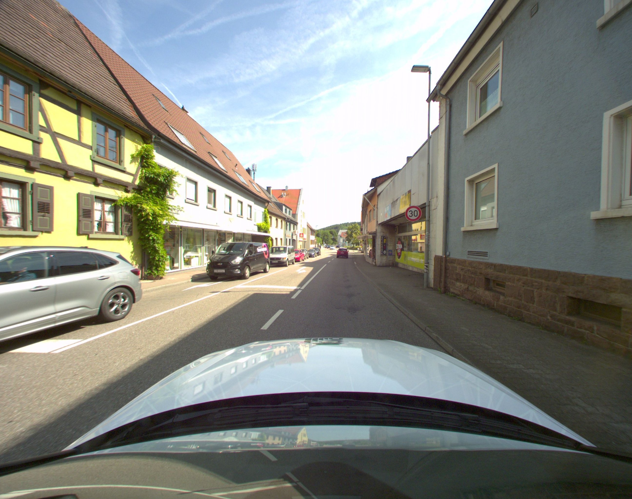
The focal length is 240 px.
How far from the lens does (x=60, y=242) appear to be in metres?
7.59

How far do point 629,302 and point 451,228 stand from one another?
4.81 metres

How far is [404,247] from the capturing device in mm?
17764

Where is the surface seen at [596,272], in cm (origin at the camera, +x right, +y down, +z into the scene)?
(406, 35, 348)

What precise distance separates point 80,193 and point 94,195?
1.56 feet

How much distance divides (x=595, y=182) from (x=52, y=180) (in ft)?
43.3

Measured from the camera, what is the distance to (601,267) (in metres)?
3.41

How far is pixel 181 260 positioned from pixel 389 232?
15.8 m

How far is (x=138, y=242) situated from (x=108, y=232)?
4.00 ft

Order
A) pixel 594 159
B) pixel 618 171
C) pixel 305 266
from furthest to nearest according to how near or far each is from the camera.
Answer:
pixel 305 266
pixel 594 159
pixel 618 171

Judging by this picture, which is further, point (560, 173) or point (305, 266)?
point (305, 266)

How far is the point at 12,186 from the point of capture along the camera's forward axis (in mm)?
6641

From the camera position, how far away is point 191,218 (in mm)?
14070

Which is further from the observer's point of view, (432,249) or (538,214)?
(432,249)

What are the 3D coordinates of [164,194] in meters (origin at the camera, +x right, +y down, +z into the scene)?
(-7.38, -2.52, 11.19)

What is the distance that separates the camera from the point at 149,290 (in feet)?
19.6

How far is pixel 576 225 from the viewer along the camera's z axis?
12.3 feet

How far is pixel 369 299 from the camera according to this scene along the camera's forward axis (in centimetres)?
735

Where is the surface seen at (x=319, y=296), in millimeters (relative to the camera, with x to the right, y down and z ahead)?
(-33, 1566, 7736)

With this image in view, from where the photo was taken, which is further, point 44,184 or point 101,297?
point 44,184

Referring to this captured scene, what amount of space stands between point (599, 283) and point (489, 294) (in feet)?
7.98

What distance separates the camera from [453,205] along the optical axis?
7.56 meters

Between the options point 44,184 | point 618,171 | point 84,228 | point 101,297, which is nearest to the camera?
point 618,171
